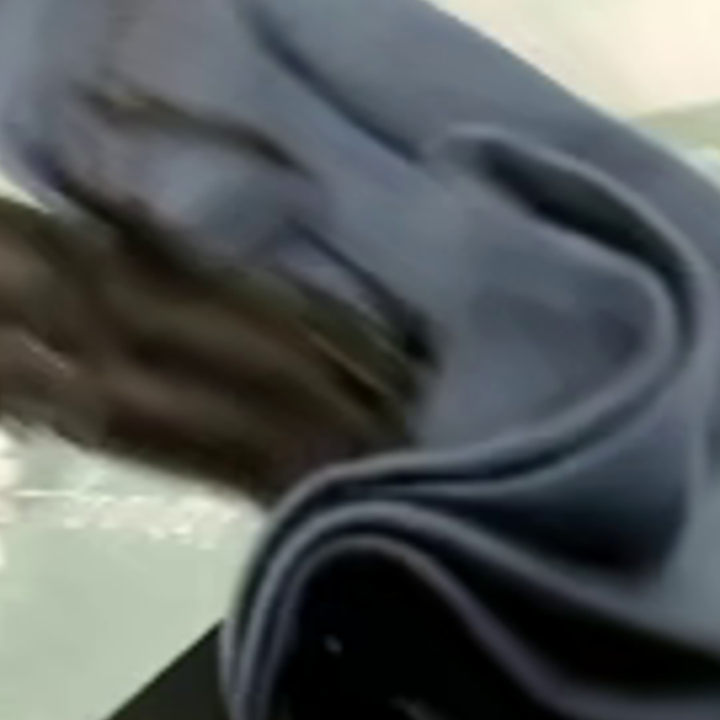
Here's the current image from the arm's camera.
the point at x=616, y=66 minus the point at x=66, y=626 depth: -11.8 cm.
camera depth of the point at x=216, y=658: 17.1 cm.
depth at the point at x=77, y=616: 53.2 cm.
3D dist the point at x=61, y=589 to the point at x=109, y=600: 3.1 cm.
